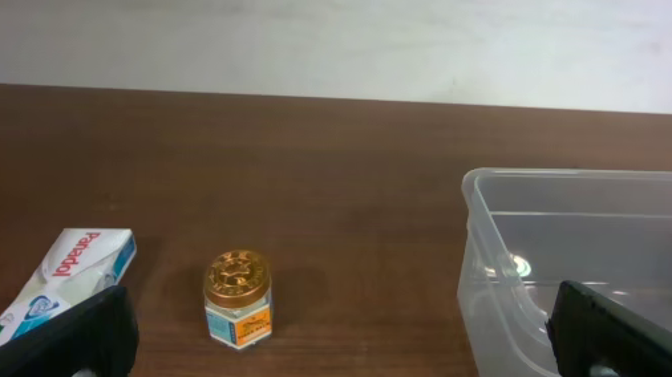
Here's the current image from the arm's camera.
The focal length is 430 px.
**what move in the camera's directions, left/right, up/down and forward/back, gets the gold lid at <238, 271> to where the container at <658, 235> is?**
right by 290 millimetres, up by 13 millimetres and forward by 45 millimetres

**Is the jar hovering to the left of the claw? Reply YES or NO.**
YES

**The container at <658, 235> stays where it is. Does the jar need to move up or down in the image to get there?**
up

